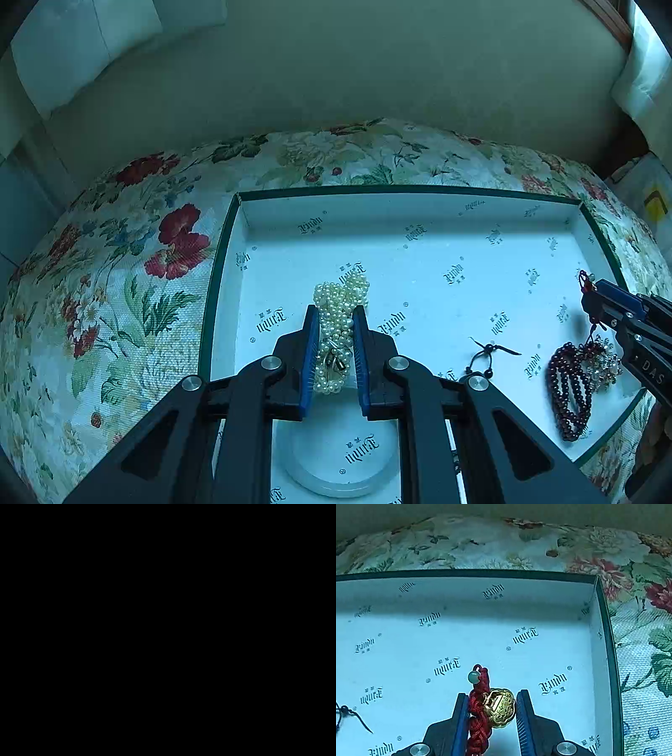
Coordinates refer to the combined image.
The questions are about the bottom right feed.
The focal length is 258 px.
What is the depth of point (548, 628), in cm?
18.6
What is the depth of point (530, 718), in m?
0.097
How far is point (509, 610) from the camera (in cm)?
19.7
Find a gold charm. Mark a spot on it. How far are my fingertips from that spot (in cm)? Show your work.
Where the fingertips would meet: pixel (495, 708), depth ~ 12.9 cm
Gold charm: pixel (497, 704), depth ~ 11.6 cm
Forward = object depth - fingertip depth = 11.6 - 12.9 = -1.3 cm
Right of the fingertips ~ 0.1 cm
Down from the fingertips ~ -0.5 cm
Straight-line distance = sqrt(forward**2 + right**2 + down**2) = sqrt((-1.3)**2 + 0.1**2 + (-0.5)**2) = 1.4 cm
